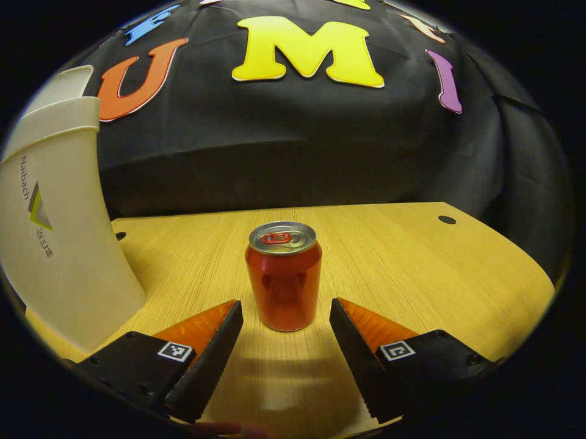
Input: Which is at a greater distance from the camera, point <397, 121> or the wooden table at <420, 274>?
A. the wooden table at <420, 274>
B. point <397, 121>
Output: B
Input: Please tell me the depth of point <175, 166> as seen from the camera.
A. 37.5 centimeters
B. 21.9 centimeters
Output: A
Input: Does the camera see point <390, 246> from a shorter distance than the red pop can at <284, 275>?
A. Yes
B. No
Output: B
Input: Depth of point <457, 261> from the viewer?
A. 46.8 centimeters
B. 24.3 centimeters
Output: B
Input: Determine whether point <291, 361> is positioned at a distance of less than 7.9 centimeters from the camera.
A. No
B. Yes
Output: A
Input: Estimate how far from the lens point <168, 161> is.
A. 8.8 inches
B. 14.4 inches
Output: B
